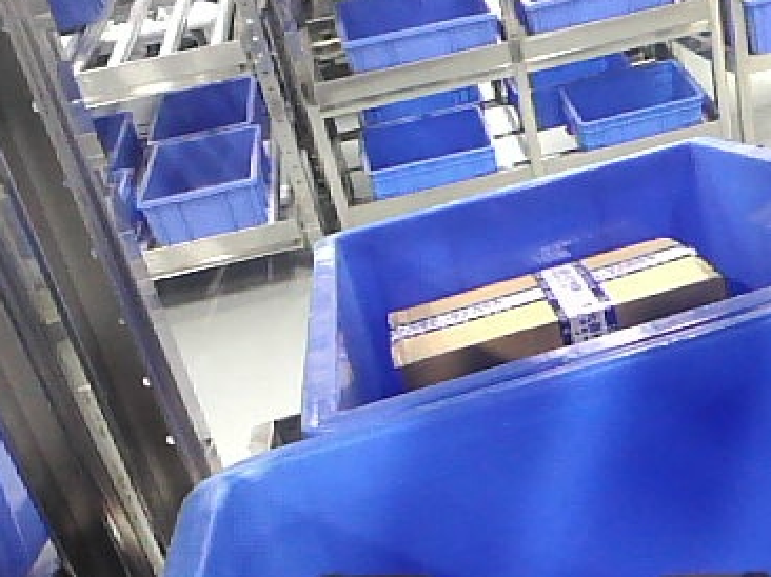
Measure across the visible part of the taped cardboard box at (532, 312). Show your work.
Actual size: about 24.7 cm
Edge pixels: (392, 354), (707, 262)
Size in the image = sqrt((707 - 392)^2 + (354 - 262)^2) = 328 px
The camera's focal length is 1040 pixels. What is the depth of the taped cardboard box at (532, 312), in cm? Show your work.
Depth = focal length * actual size / size in the image = 1040 * 24.7 / 328 = 78.3 cm
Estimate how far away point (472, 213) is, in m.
0.885
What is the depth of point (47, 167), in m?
0.635
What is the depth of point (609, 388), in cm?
42.9
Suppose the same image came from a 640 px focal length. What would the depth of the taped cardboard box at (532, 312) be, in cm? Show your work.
Depth = focal length * actual size / size in the image = 640 * 24.7 / 328 = 48.2 cm
